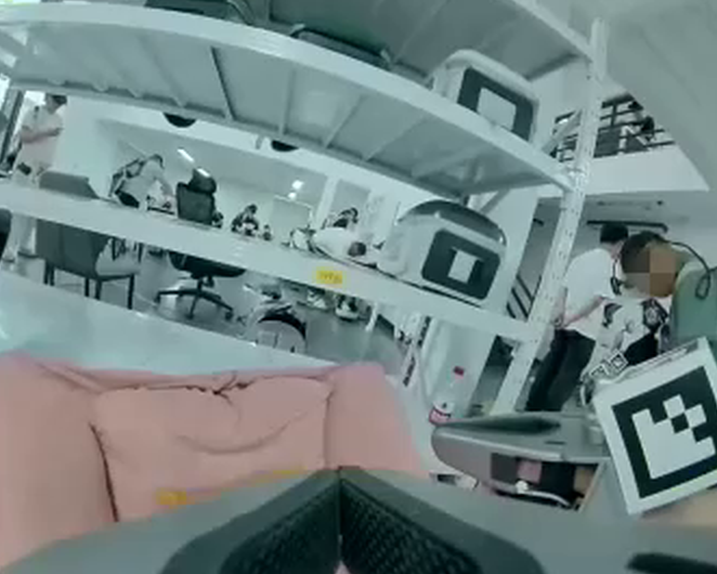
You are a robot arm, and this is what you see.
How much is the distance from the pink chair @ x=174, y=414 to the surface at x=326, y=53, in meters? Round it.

0.70

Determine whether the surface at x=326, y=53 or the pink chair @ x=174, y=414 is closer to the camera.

pink chair @ x=174, y=414

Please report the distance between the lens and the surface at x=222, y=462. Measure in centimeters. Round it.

39

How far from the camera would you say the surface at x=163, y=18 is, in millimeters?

488

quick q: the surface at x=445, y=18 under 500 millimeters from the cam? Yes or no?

No.

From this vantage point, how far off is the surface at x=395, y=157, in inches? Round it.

44

